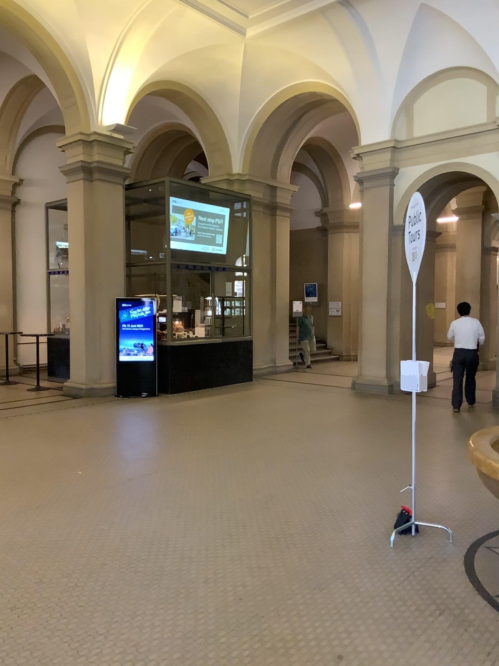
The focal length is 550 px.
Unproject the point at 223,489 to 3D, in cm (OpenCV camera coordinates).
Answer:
(-22, 144, 489)

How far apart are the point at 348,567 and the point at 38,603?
1826 mm

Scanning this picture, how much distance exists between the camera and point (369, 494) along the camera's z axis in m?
4.72

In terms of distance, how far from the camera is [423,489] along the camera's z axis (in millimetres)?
4902

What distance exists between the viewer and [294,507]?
4465mm

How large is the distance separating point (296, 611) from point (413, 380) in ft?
5.73

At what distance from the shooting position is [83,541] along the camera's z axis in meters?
3.83

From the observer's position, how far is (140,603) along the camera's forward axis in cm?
306

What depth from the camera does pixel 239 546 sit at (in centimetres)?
376

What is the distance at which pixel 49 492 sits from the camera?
4.76 metres

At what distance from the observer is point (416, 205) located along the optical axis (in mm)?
3975

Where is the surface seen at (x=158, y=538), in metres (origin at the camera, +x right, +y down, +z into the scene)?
(-0.63, 1.49, 3.89)

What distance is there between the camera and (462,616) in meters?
2.94

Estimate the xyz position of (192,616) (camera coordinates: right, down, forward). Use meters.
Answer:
(-0.30, 1.54, 2.93)

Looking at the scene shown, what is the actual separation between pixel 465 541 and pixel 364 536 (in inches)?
27.4
